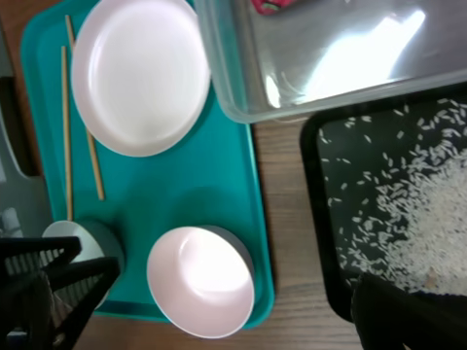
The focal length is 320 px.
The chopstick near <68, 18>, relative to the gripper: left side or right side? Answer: left
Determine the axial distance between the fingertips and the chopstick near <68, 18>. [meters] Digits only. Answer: 0.370
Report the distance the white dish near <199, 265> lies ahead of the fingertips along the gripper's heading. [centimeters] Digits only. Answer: 21.4
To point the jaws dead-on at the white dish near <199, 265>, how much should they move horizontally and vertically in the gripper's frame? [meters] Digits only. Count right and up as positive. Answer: [-0.002, -0.175]
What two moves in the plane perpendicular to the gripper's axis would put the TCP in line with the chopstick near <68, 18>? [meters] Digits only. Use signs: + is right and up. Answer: [-0.170, 0.085]
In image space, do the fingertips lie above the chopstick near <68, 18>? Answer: no
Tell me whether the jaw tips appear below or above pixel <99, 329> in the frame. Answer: above
